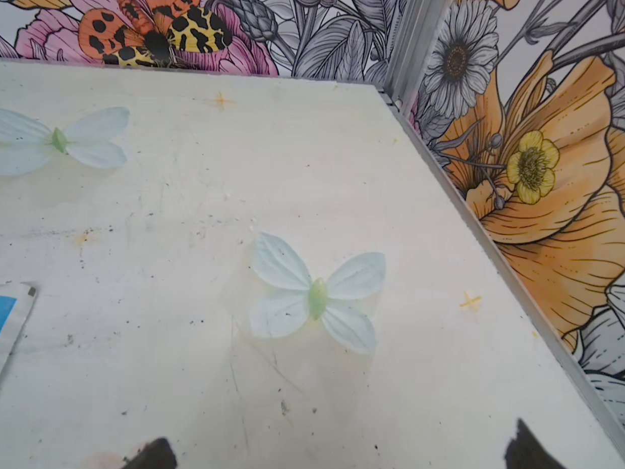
The spot at 555,415 is how far from the camera? Use cm. A rough figure will do. Answer in a sentence.
The distance from the camera to the spot at 555,415 is 20 centimetres.
At what distance from the camera does the spot at 5,99 appear? Use cm. A rough figure will do. Tell me briefly.
The depth of the spot at 5,99 is 32 centimetres.
I'm wondering how far the spot at 555,415 is from the spot at 559,296. Use cm. A rough figure will do. Answer in a sentence.
Measured in 3D, the distance from the spot at 559,296 to the spot at 555,415 is 14 centimetres.
I'm wondering how far the spot at 98,362 is from the spot at 428,31. Use cm. A rough figure will do. Answer in a sentence.
The spot at 428,31 and the spot at 98,362 sit about 48 centimetres from each other.
Estimate the distance between the camera and the spot at 559,296. Use cm. A rough figure will do. Answer in a sentence.
From the look of it, the spot at 559,296 is 30 centimetres from the camera.
